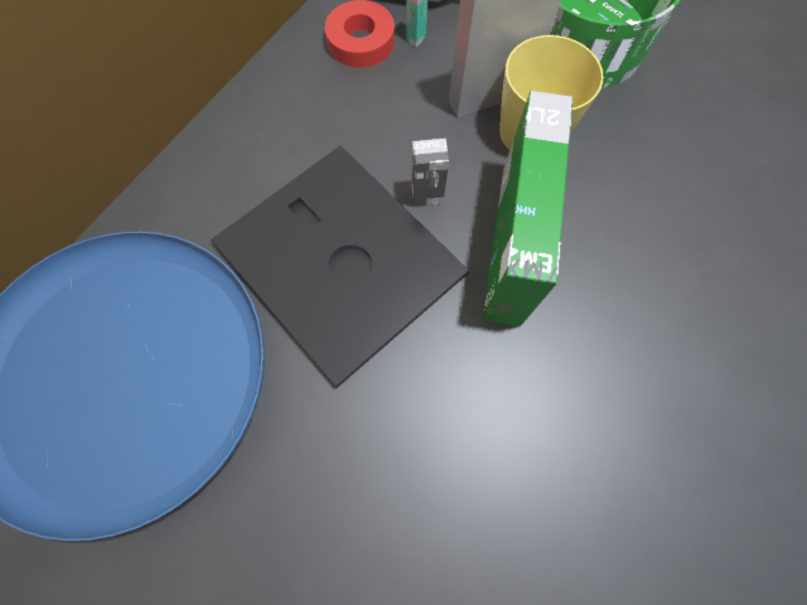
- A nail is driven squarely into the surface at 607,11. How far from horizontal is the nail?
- around 90 deg
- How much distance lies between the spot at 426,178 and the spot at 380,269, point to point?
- around 0.084 m
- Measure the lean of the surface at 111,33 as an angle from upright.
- around 0 deg
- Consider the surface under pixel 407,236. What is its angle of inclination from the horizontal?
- around 0 deg
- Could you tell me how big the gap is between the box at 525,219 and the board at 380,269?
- around 0.018 m
